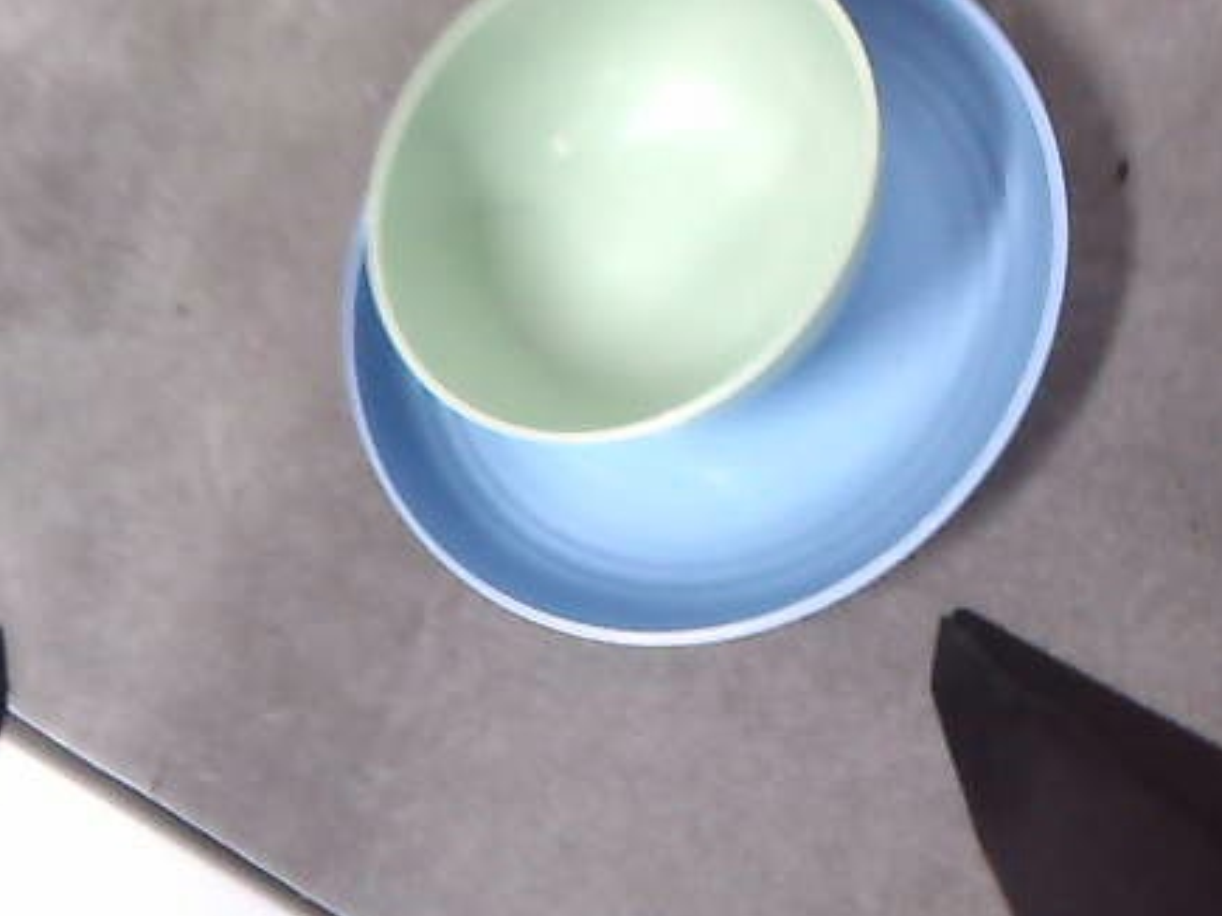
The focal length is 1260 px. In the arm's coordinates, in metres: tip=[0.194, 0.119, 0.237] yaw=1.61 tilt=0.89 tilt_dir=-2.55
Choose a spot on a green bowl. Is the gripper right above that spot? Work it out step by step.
Green bowl: at (619, 212)
Where the gripper would land: (973, 755)
Error right in the picture ≈ -0.076 m
Error up in the picture ≈ 0.152 m
Picture right, in the arm's axes = (cos(yaw), sin(yaw)) = (cos(1.61), sin(1.61)) = (-0.039, 0.999)
Picture up, in the arm's axes = (-sin(yaw), cos(yaw)) = (-0.999, -0.039)
Move = error right · picture right + error up · picture up = -0.076 · (-0.039, 0.999) + 0.152 · (-0.999, -0.039) = (-0.149, -0.082) m
New position = tip + move = (0.194, 0.119) + (-0.149, -0.082) = (0.045, 0.037) m
Distance to move = √((-0.149)² + (-0.082)²) = 0.170 m
Lined up (within 0.02 m)? 0.170 ≥ 0.02, so no
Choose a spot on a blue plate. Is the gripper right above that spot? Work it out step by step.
Blue plate: at (723, 524)
Where the gripper would land: (973, 755)
Error right in the picture ≈ -0.052 m
Error up in the picture ≈ 0.057 m
Picture right, in the arm's axes = (cos(yaw), sin(yaw)) = (cos(1.61), sin(1.61)) = (-0.039, 0.999)
Picture up, in the arm's axes = (-sin(yaw), cos(yaw)) = (-0.999, -0.039)
Move = error right · picture right + error up · picture up = -0.052 · (-0.039, 0.999) + 0.057 · (-0.999, -0.039) = (-0.055, -0.054) m
New position = tip + move = (0.194, 0.119) + (-0.055, -0.054) = (0.139, 0.065) m
Distance to move = √((-0.055)² + (-0.054)²) = 0.077 m
Lined up (within 0.02 m)? 0.077 ≥ 0.02, so no
